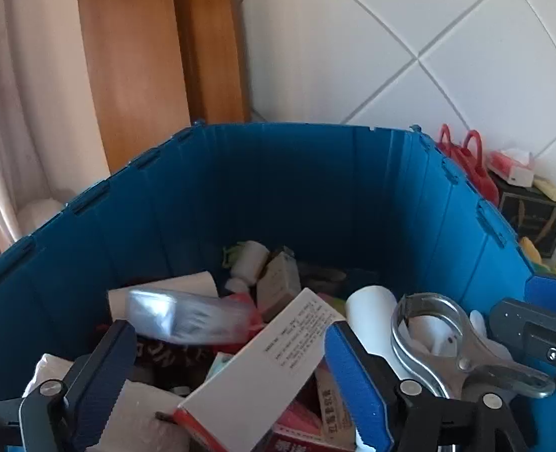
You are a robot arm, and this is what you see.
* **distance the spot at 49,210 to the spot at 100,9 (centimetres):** 81
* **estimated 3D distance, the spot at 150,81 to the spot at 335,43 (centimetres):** 46
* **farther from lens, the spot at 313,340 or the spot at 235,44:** spot at 235,44
